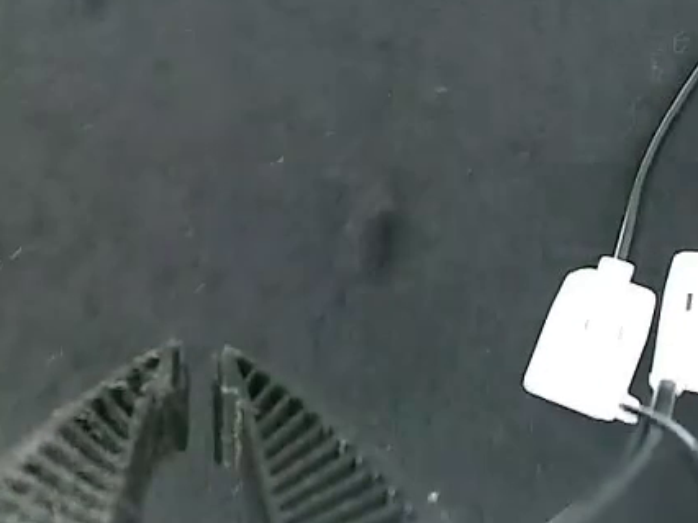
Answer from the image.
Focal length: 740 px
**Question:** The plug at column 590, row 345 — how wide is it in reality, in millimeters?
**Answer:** 36 millimeters

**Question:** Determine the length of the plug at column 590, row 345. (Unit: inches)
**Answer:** 2.3 inches

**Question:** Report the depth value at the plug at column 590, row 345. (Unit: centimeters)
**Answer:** 27.9 centimeters

